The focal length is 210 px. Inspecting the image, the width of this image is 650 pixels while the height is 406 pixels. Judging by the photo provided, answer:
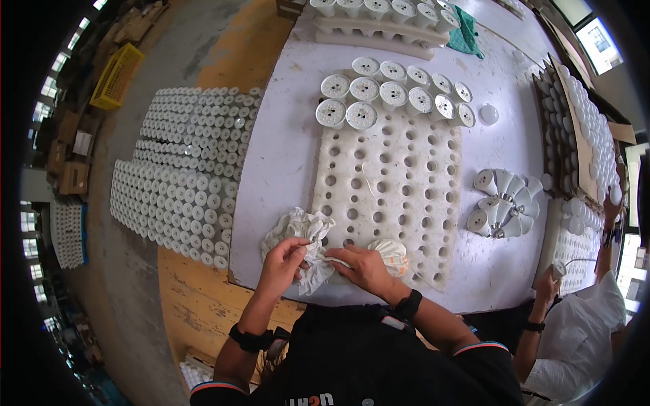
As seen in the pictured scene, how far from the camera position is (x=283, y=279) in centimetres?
31.0

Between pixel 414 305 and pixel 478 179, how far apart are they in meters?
0.410

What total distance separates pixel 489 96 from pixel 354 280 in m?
0.739

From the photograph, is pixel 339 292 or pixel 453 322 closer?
pixel 453 322

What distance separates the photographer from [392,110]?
469 millimetres

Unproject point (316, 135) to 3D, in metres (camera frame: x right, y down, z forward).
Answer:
(-0.051, -0.170, 0.502)

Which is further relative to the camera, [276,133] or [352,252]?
[276,133]

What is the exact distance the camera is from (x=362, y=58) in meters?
0.421

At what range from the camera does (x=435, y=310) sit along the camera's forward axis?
0.982 ft

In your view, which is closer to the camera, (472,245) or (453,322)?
(453,322)

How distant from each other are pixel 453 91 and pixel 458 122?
0.093 meters

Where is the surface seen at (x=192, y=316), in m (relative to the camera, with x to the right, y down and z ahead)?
(-1.250, 0.992, 1.280)

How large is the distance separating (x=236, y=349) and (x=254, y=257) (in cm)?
27.0

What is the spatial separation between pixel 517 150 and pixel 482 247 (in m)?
0.381

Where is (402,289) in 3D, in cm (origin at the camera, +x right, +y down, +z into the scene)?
(11.8, 15.6, 34.0)

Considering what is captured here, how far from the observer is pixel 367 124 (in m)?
0.414

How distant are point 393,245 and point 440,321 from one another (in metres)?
0.190

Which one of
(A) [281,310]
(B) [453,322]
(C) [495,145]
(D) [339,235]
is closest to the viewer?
(B) [453,322]

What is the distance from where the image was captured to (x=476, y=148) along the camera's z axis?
0.510m

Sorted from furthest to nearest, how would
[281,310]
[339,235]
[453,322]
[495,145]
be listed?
[281,310], [495,145], [339,235], [453,322]

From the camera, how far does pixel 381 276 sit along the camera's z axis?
344 mm

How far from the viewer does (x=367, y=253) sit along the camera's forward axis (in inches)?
13.76

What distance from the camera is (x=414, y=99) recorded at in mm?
413
